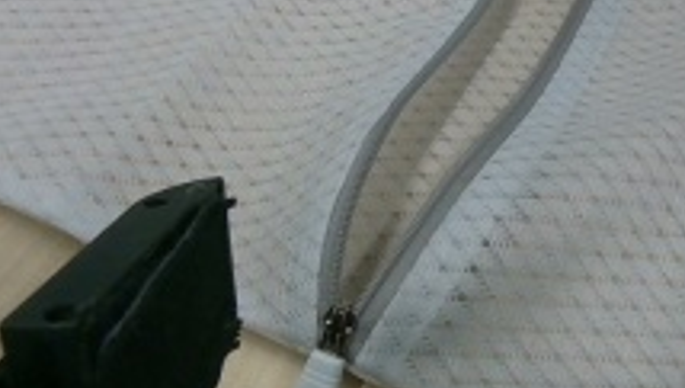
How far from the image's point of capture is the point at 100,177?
0.19 meters

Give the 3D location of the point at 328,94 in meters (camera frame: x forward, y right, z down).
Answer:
(0.201, -0.004, -0.029)

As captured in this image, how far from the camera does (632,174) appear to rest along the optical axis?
18.1 cm

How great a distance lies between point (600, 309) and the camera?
16.2 cm

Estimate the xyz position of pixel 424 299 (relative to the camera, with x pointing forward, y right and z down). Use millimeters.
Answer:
(157, 19, 24)

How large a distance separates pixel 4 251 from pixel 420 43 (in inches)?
4.94

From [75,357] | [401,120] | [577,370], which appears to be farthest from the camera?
[401,120]

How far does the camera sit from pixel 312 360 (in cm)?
15.7

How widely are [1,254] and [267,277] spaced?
6.7 centimetres

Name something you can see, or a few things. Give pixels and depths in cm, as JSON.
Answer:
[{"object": "zipper", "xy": [334, 331], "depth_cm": 15.8}]

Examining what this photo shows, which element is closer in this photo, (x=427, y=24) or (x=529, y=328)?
(x=529, y=328)

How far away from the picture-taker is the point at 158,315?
0.263ft

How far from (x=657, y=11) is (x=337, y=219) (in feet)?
0.42

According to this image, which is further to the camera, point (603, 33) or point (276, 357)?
point (603, 33)

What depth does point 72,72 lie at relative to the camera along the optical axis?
0.21 meters

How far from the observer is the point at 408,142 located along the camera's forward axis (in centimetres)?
19.3

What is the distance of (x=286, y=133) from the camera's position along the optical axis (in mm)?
194

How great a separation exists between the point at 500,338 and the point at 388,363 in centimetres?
2.6
